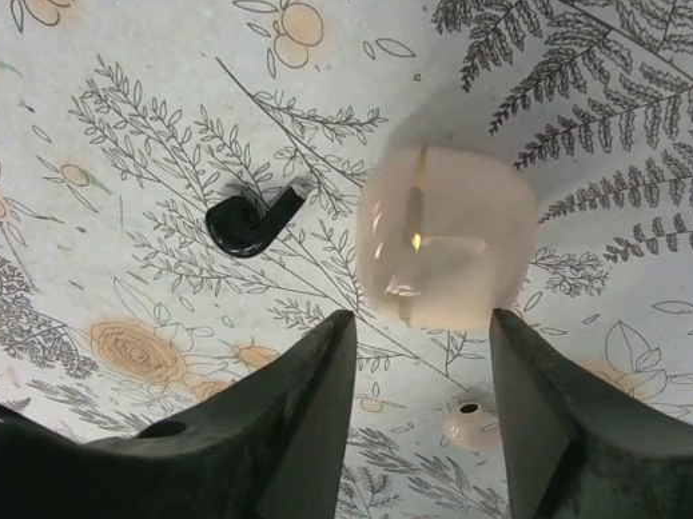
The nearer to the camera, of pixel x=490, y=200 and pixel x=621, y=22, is pixel x=621, y=22.
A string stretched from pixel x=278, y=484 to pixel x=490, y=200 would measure 0.083 m.
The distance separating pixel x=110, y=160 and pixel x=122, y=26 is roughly 0.045 m.
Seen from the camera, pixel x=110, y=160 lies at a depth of 0.179 m.
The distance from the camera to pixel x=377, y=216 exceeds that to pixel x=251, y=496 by 0.069 m.
